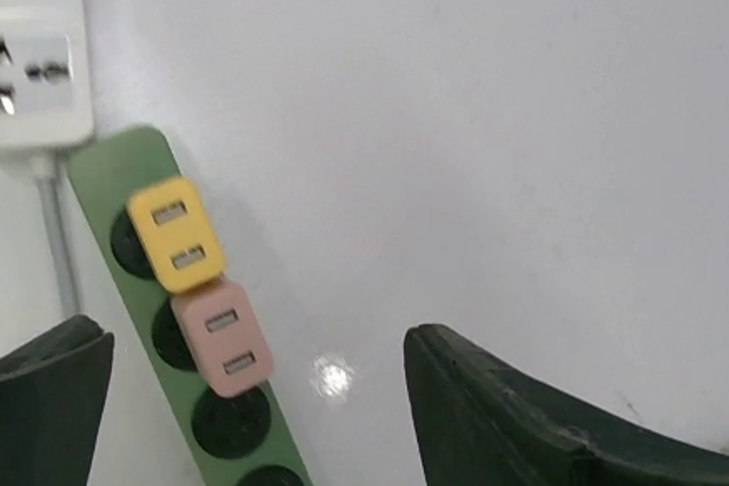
In a Ken Burns effect going from the pink plug at pixel <224, 339> to the white power strip, does the view drift right or left?
Left.
Swinging the camera left or right would put the white power strip farther from the centre of view. Which is it?
Right.
Scanning the photo from top to bottom, do you reach the pink plug at pixel <224, 339> before the white power strip?
No.
